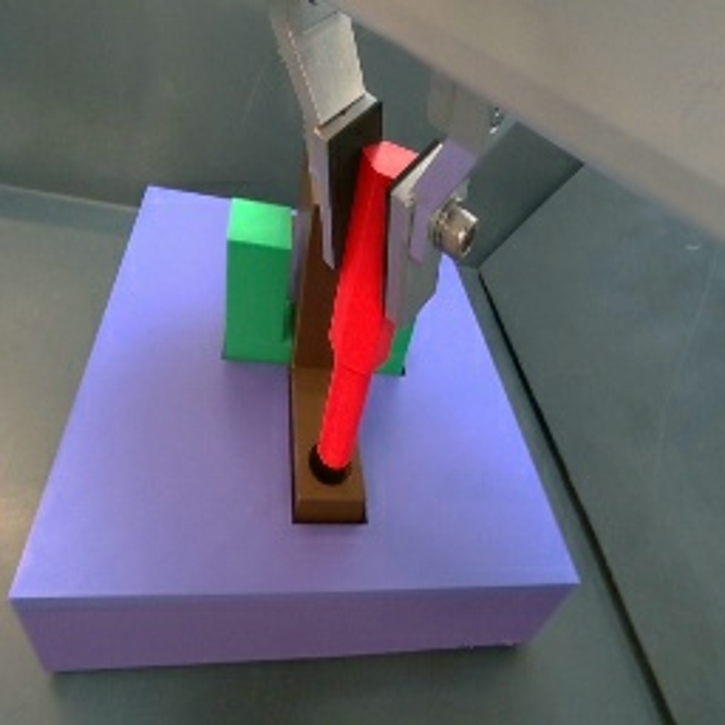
1. ok so point [400, 550] and point [635, 460], which one is further away from the camera in this shot
Use a full sentence.
Comparing point [400, 550] with point [635, 460], the object at greater depth is point [635, 460].
2. ok so point [21, 406] and point [355, 454], which one is further away from the camera in this shot
Use a full sentence.
Comparing point [21, 406] with point [355, 454], the object at greater depth is point [21, 406].
3. ok so point [250, 596] and point [208, 162], which one is further away from the camera in this shot
Use a full sentence.
Comparing point [250, 596] with point [208, 162], the object at greater depth is point [208, 162].
4. What's the distance to point [179, 284] from the camera position? Use a full sentence.
Point [179, 284] is at a depth of 10.3 inches.
5. Estimate, in the real 3D scene, the distance from point [355, 454] to point [179, 284]. Use a full sentence.
The segment joining point [355, 454] and point [179, 284] has a length of 5.3 inches.
6. In the actual world, point [635, 460] is how far from point [400, 550]? Use a full sentence.
The real-world distance between point [635, 460] and point [400, 550] is approximately 7.4 inches.
